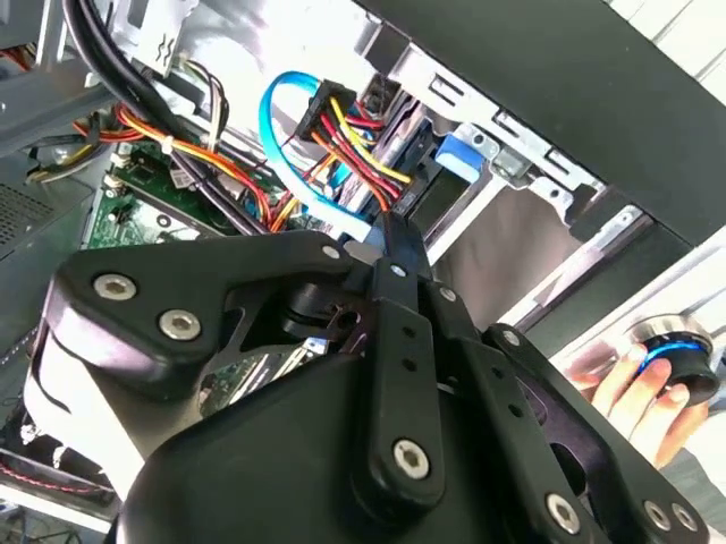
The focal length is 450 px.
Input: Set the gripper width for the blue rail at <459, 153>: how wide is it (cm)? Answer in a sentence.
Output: The real-world width of the blue rail at <459, 153> is close to 1.2cm.
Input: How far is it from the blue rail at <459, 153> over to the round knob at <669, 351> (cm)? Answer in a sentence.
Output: The real-world distance between the blue rail at <459, 153> and the round knob at <669, 351> is approximately 32.2cm.
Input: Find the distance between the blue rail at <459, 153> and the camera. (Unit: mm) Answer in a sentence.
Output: Along the camera's viewing axis, the blue rail at <459, 153> is 159mm out.
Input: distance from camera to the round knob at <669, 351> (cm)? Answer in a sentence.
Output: From where the picture was taken, the round knob at <669, 351> is about 36.7cm away.
